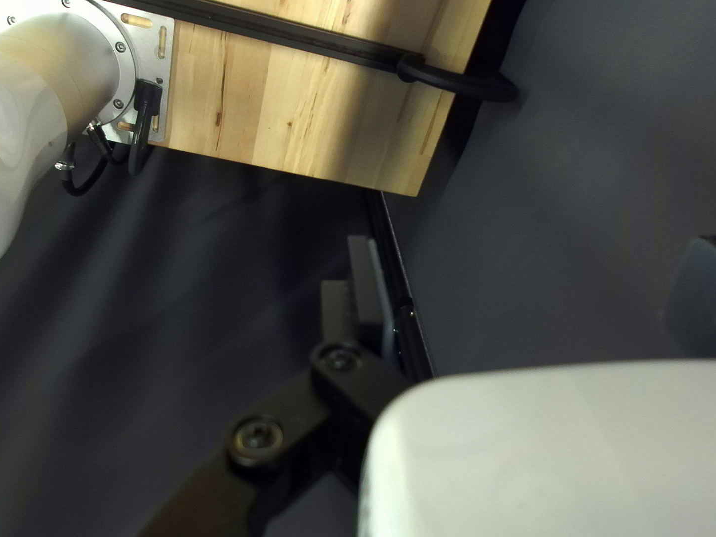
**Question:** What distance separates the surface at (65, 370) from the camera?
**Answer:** about 22.5 in

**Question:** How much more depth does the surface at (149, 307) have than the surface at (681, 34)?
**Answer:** about 9.9 in

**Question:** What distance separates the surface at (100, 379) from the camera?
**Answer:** about 22.7 in

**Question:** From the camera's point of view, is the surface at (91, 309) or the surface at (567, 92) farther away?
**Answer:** the surface at (91, 309)

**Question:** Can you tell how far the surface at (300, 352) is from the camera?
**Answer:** about 26.5 in

